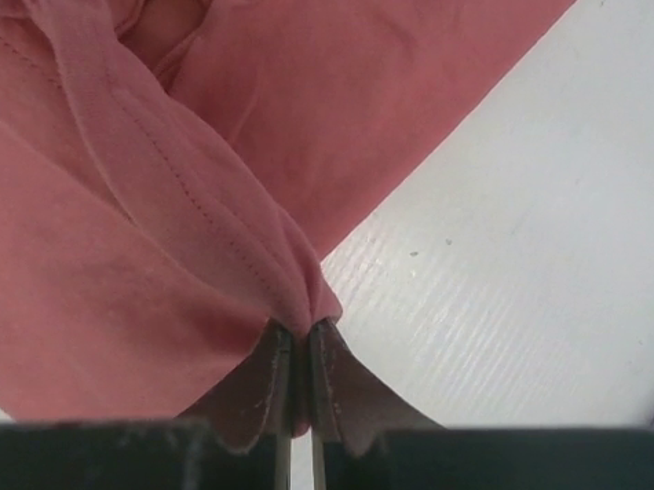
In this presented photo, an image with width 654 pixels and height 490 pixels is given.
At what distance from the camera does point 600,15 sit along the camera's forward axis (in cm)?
26.6

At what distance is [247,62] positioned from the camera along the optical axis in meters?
0.222

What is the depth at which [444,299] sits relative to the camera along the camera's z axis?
0.880 feet

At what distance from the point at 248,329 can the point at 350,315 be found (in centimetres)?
8.2

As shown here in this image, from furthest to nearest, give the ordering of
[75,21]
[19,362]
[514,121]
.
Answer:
[514,121], [19,362], [75,21]

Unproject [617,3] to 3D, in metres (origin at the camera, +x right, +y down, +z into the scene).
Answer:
(0.139, -0.116, 0.267)

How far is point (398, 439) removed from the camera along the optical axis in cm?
3.4

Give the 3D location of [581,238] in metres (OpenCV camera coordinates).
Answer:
(0.125, -0.003, 0.270)

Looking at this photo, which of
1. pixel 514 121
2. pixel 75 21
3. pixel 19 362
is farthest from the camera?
pixel 514 121

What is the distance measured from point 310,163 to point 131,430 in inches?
7.93

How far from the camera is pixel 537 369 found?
0.907 feet

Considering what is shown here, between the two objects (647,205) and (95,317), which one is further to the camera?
(647,205)

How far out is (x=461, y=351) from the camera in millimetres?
273

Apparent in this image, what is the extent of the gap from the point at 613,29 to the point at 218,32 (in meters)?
0.189

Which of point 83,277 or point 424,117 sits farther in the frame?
point 424,117

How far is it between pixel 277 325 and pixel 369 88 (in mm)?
133

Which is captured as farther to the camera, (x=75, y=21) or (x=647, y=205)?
(x=647, y=205)

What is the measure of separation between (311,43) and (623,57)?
0.510ft

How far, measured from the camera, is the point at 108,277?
0.656 ft

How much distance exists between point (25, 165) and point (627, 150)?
10.48 inches

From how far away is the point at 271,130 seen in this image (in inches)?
8.93

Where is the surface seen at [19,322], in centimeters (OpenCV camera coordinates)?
(-12.3, 3.1, 21.1)

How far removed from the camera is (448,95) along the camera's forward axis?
0.788 ft
